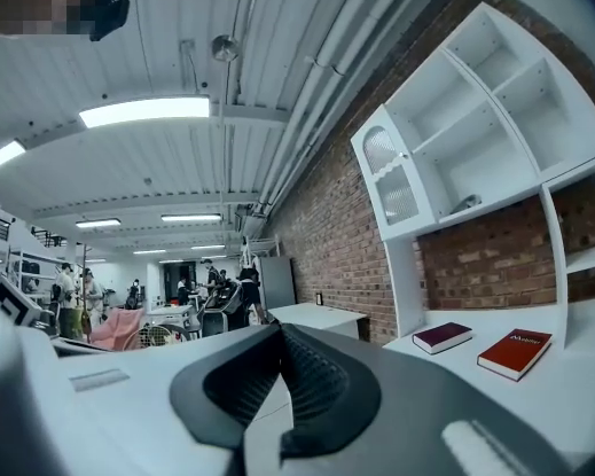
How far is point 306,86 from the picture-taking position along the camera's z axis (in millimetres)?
1108

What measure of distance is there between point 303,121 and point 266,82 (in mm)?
549

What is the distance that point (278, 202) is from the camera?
336.5cm

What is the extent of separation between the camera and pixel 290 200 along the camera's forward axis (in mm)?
2794

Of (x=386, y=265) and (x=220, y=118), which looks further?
(x=220, y=118)

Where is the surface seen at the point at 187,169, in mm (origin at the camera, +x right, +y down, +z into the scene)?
(-1652, -1058, 2221)

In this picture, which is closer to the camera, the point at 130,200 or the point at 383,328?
the point at 383,328

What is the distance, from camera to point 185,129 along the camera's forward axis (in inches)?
61.21

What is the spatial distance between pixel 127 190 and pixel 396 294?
3.899m

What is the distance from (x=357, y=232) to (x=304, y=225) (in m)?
1.041

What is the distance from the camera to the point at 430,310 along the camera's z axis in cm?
81.4

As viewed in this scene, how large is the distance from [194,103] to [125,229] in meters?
4.117

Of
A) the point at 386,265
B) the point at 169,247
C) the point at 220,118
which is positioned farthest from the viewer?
the point at 169,247

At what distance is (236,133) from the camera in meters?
1.849

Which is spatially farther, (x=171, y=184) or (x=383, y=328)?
(x=171, y=184)

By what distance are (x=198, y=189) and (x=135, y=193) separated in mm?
1213

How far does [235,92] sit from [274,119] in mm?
481

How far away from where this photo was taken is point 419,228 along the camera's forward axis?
2.153 feet

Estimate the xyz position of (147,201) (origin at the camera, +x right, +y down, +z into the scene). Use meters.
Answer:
(-2.775, -0.701, 2.511)

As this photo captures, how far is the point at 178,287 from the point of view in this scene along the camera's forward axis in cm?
373.8

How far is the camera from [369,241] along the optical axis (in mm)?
1328

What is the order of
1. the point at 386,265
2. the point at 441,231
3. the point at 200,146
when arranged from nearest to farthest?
1. the point at 441,231
2. the point at 386,265
3. the point at 200,146

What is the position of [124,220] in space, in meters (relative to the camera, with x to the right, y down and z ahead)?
(-3.855, -0.404, 2.795)
